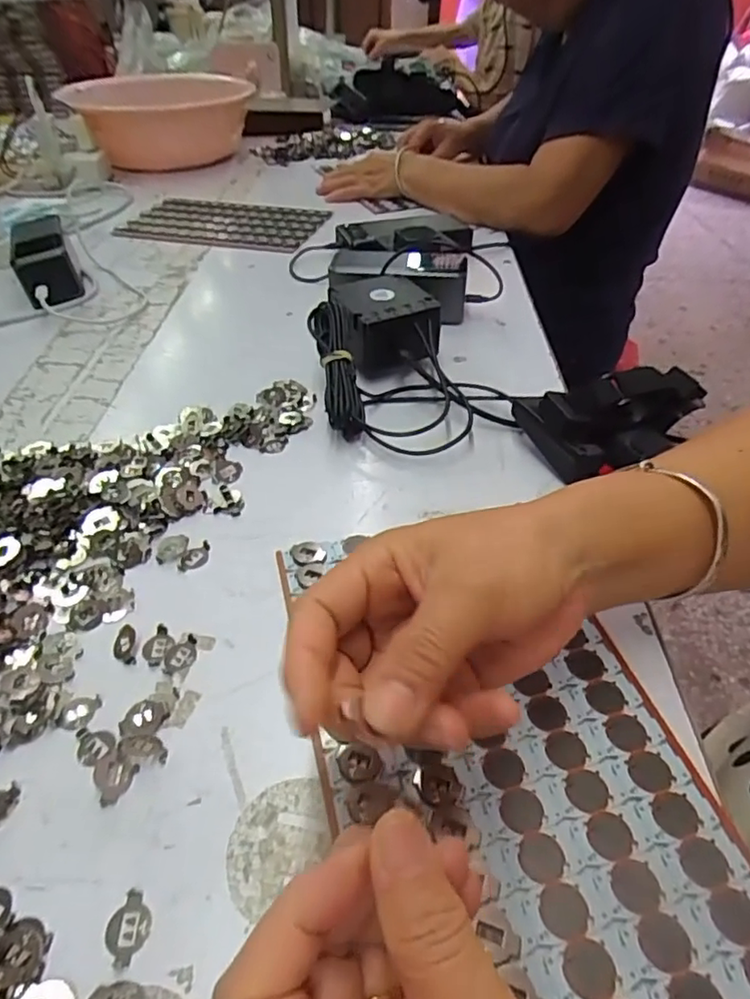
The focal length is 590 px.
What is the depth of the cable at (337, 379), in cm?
44.7
